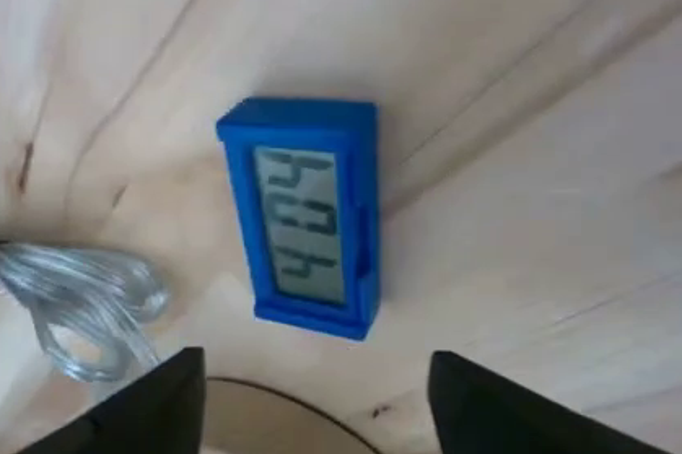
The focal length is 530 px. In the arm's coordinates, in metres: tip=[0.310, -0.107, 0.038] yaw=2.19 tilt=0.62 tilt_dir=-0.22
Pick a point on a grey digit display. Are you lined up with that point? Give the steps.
Grey digit display: pixel (305, 215)
Going straight down, the gripper lands at: (381, 263)
Error right in the picture ≈ -0.019 m
Error up in the picture ≈ 0.011 m
Picture right, in the arm's axes = (cos(yaw), sin(yaw)) = (cos(2.19), sin(2.19)) = (-0.580, 0.814)
Picture up, in the arm's axes = (-sin(yaw), cos(yaw)) = (-0.814, -0.580)
Move = error right * picture right + error up * picture up = -0.019 * (-0.580, 0.814) + 0.011 * (-0.814, -0.580) = (0.002, -0.022) m
Goal = tip + move = (0.310, -0.107) + (0.002, -0.022) = (0.312, -0.129) m
Length of the move = sqrt(0.002^2 + (-0.022)^2) = 0.022 m
Lined up (within 0.02 m)? 0.022 >= 0.02, so no
